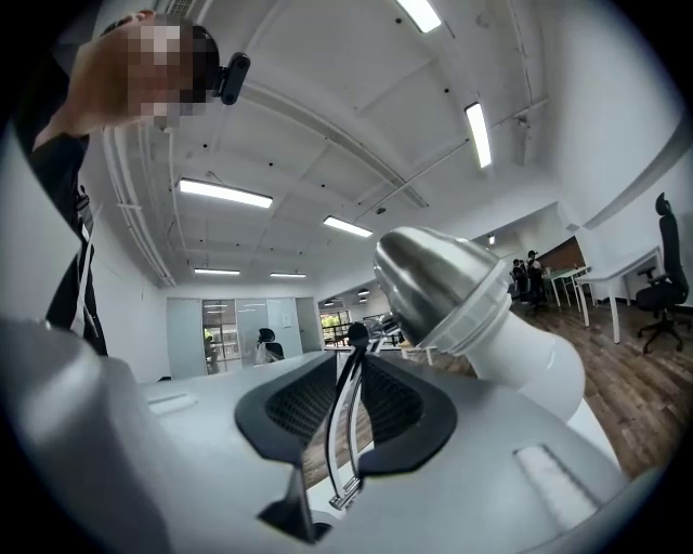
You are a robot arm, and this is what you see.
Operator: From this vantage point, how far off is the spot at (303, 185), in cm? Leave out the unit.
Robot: 277.8
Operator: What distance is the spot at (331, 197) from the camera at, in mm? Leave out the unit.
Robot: 3262
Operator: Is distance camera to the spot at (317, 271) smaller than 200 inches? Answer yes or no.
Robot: No.
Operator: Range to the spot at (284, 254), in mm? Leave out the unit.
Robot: 5448
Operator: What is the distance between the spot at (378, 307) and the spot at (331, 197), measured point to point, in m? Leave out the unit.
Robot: 3.541
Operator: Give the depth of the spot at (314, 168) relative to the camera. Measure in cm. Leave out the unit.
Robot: 244.3
